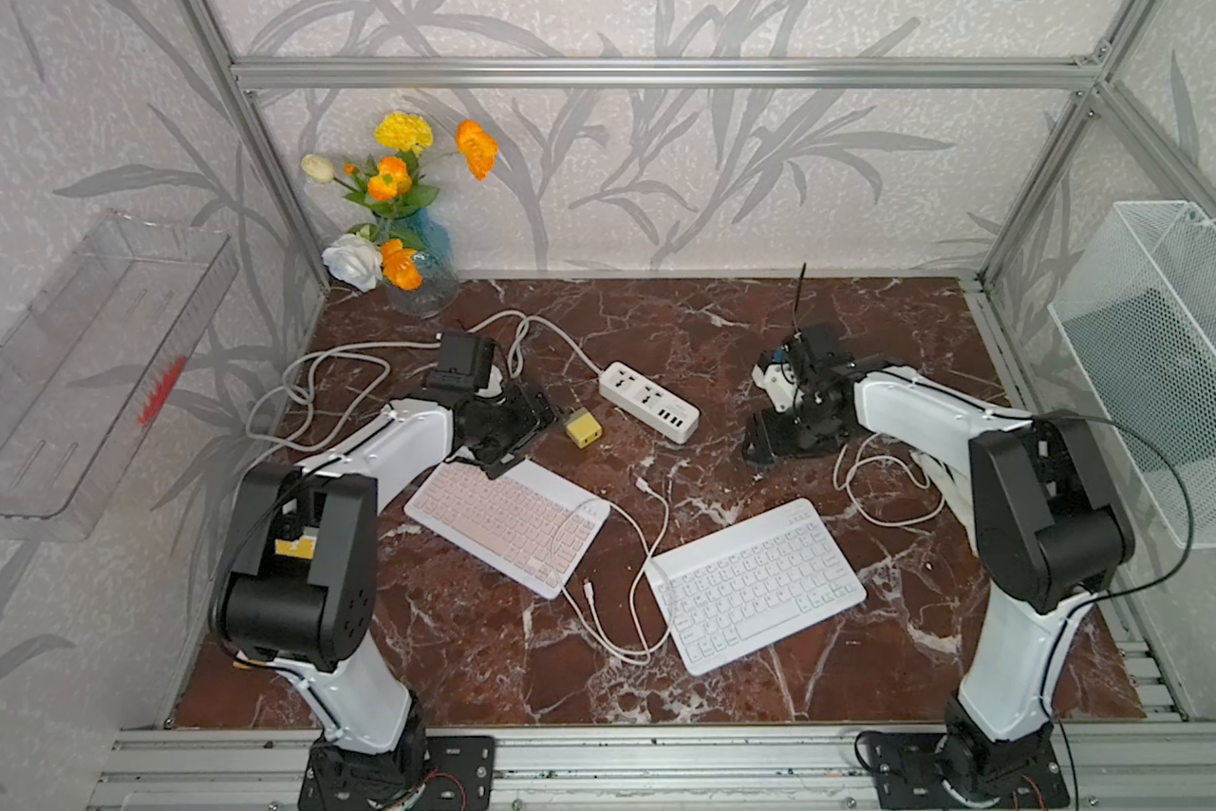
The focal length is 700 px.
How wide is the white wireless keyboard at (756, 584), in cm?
14.8
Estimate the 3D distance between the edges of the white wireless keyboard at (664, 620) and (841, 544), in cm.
25.3
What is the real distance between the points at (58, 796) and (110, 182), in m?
0.636
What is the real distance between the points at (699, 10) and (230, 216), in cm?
71.5
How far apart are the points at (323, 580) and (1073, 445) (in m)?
0.556
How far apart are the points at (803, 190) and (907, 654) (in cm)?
69.8
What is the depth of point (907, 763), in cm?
75.1
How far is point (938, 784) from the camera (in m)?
0.738
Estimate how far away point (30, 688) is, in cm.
67.0
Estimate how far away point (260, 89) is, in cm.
98.4
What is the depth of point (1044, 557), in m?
0.508
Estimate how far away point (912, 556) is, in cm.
91.3
